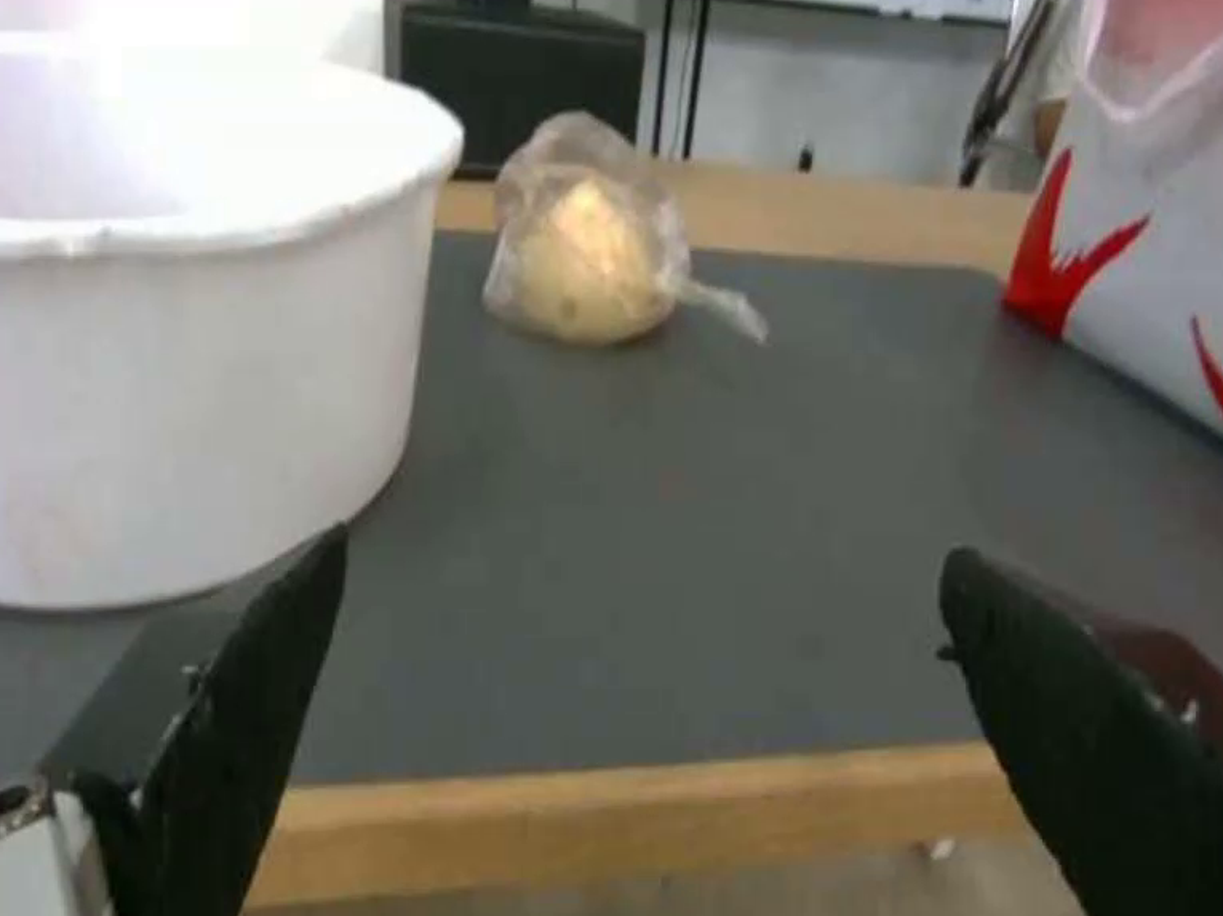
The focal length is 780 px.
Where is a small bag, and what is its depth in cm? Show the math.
Pixel: (590, 269)
Edges: (524, 325), (678, 213)
Span in pixels = √((678 − 524)² + (325 − 213)²) = 190 px
Physical span ≈ 9.8 cm
Depth = focal length × physical span ÷ span in pixels = 780 × 9.8 ÷ 190 = 40.2 cm
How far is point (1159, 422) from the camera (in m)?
0.43
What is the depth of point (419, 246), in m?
0.26
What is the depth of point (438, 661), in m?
0.24
